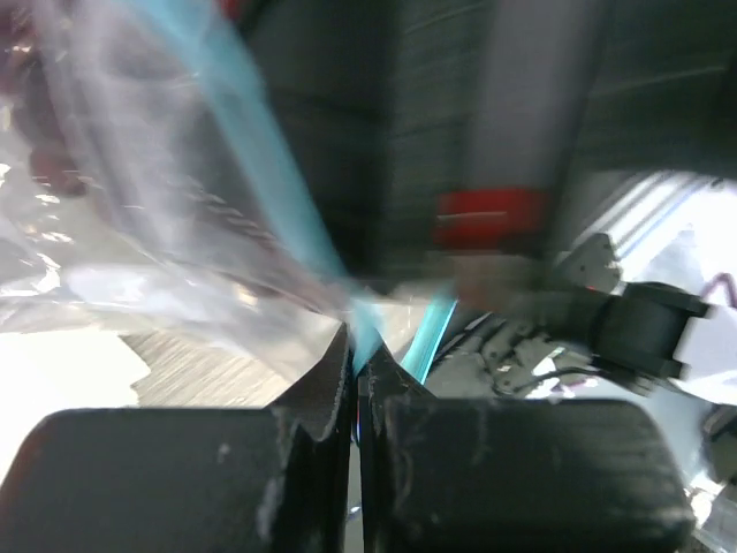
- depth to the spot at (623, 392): 56 centimeters.
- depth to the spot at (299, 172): 9 centimeters.
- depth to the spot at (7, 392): 22 centimeters.
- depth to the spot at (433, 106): 6 centimeters.
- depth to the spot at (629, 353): 35 centimeters.
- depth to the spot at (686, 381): 32 centimeters.
